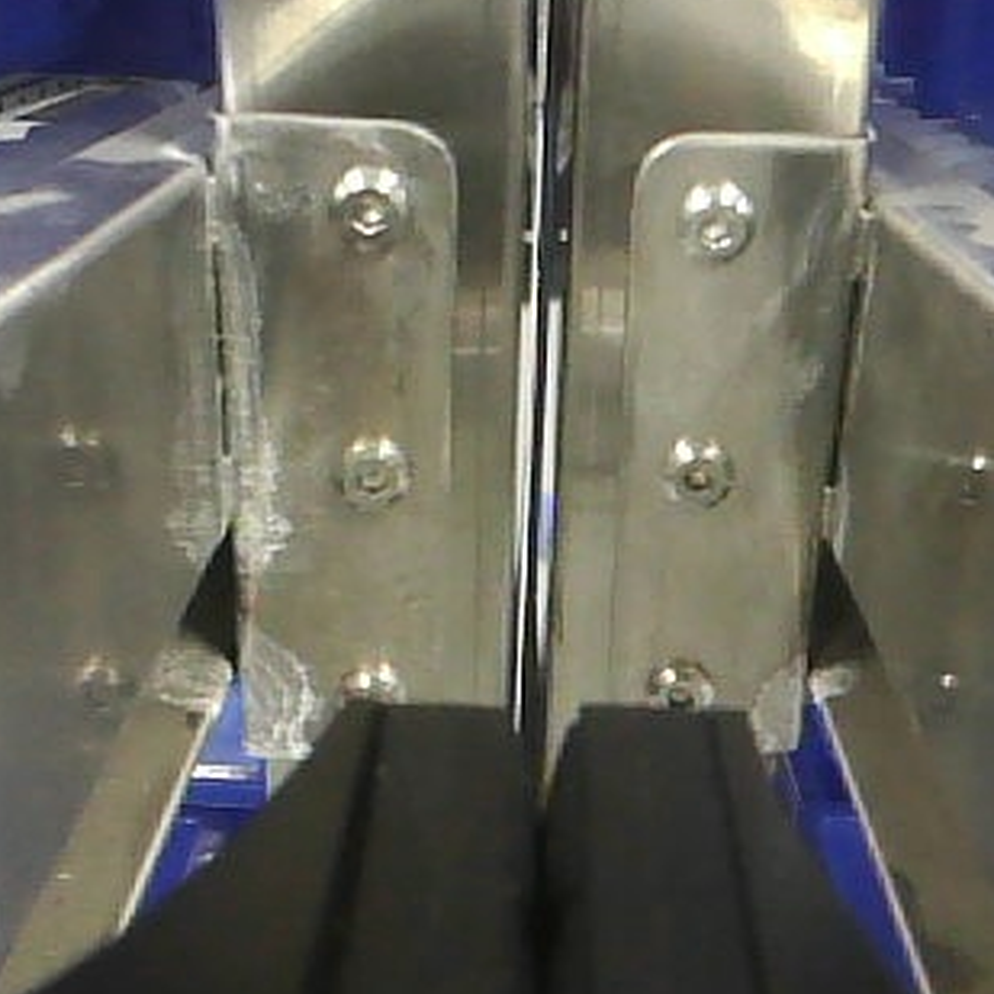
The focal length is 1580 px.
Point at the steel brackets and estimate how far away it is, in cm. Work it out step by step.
Pixel: (361, 416)
Edges: (235, 439), (447, 428)
Span in the image = √((447 - 235)² + (439 - 428)²) = 212 px
True span ≈ 3.7 cm
Distance = focal length · true span / span in the image = 1580 · 3.7 / 212 = 27.6 cm
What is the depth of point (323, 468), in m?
0.28
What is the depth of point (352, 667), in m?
0.29
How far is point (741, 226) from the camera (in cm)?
26.0
